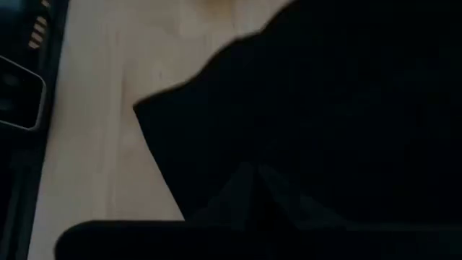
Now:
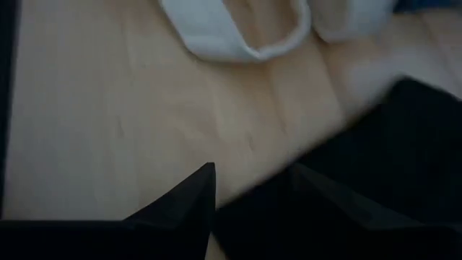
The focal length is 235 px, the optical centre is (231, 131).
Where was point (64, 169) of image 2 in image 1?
[90, 65]
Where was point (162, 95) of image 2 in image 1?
[150, 18]
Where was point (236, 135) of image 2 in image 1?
[197, 39]
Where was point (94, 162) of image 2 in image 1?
[105, 61]
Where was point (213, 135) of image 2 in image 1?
[180, 40]
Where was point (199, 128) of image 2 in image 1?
[171, 36]
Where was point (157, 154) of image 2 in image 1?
[140, 54]
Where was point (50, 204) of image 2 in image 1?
[81, 83]
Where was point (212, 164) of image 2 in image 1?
on the gripper
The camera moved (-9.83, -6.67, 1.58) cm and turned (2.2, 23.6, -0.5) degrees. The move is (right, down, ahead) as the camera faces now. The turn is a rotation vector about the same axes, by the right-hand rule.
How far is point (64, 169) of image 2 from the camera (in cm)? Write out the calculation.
Match in image 1: (90, 65)
Lens distortion: small
With the camera's turn undone = (90, 65) rotated by (-2.2, -23.6, 0.5) degrees = (-94, 44)
Shift in x = -94 − 64 = -158 px
Pixels from centre = -94 − 231 = -325 px
Depth = (focal length × move right − pixels from centre × move ahead) ÷ shift = (235 × (-9.83) − (-325) × 1.58) ÷ (-158) = (-2310.05 − (-513.5)) ÷ (-158) = -1796.55 ÷ (-158) = 11.4 cm
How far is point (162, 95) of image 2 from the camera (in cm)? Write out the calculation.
Match in image 1: (150, 18)
Lens distortion: small
With the camera's turn undone = (150, 18) rotated by (-2.2, -23.6, 0.5) degrees = (20, -2)
Shift in x = 20 − 162 = -142 px
Pixels from centre = 20 − 231 = -211 px
Depth = (focal length × move right − pixels from centre × move ahead) ÷ shift = (235 × (-9.83) − (-211) × 1.58) ÷ (-142) = (-2310.05 − (-333.38)) ÷ (-142) = -1976.67 ÷ (-142) = 13.9 cm
